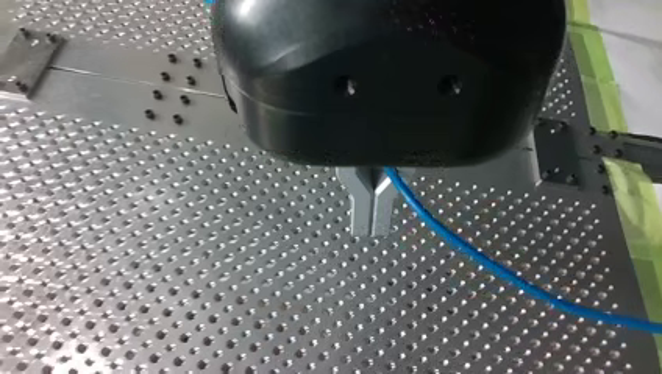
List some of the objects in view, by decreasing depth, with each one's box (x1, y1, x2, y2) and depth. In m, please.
- green tape: [568, 0, 662, 321]; 0.545 m
- metal plate: [0, 0, 659, 374]; 0.455 m

